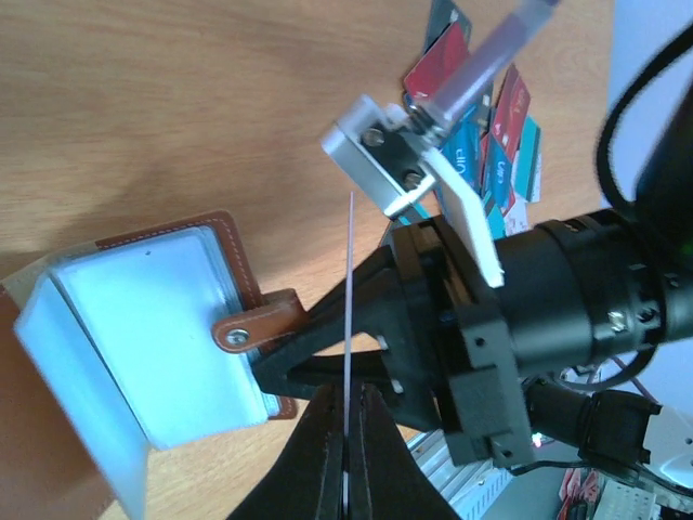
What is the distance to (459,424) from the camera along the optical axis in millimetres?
144

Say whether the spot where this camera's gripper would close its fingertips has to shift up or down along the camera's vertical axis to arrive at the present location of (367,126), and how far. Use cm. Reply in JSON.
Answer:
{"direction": "up", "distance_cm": 7.5}

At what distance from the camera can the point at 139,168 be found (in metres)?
0.189

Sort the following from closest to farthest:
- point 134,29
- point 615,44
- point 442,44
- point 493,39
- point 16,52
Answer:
point 493,39 < point 16,52 < point 134,29 < point 442,44 < point 615,44

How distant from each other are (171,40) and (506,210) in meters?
0.341

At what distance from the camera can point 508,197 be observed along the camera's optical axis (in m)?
0.426

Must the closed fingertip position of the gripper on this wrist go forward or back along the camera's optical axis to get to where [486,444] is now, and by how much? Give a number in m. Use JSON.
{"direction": "forward", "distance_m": 0.046}

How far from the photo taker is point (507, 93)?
0.407 metres

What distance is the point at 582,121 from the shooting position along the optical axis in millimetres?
562

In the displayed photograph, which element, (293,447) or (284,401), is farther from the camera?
(284,401)

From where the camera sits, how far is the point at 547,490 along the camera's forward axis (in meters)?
0.627

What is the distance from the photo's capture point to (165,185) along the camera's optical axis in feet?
0.650

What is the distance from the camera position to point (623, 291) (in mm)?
142

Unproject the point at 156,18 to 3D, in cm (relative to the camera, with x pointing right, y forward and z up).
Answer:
(-8.3, 18.6, 10.5)

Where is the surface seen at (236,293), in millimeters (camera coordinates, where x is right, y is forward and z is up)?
(-43, 173, -15)

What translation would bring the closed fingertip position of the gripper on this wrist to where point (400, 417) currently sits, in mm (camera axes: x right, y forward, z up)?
(22, 74, -30)

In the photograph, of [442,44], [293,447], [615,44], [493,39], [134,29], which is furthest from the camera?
[615,44]

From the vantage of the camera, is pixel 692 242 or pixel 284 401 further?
pixel 284 401

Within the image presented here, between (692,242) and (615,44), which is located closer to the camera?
(692,242)

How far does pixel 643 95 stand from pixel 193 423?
2.429ft

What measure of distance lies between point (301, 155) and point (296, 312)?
0.111 m

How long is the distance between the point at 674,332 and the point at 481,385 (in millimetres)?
73

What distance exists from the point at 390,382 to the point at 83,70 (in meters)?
0.179

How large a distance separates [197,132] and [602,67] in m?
0.621

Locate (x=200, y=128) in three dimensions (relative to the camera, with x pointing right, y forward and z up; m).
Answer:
(-0.069, 0.206, 0.063)

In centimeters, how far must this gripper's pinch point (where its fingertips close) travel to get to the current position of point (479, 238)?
7.6

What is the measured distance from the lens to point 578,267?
14.7cm
